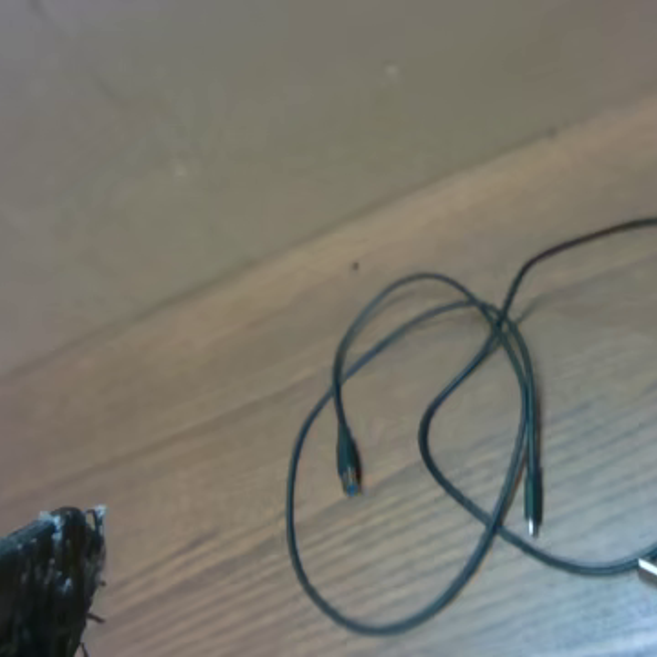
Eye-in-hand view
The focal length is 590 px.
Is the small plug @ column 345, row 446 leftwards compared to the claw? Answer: yep
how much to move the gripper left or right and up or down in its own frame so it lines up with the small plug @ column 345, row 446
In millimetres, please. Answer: Shift 37 millimetres left and 162 millimetres down.
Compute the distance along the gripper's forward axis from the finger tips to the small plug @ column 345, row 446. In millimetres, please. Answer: About 249 millimetres along the axis.
